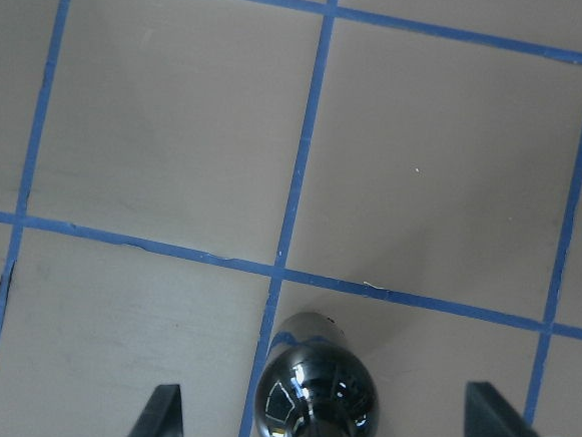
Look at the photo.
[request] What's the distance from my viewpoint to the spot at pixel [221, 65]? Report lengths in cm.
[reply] 42.3 cm
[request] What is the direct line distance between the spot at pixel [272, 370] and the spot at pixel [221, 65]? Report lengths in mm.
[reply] 280 mm
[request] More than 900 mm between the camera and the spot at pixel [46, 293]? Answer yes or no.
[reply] no
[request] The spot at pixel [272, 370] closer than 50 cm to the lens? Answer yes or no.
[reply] yes
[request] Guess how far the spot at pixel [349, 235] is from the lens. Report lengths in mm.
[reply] 416 mm
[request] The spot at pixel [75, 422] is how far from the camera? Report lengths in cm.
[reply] 41.5 cm
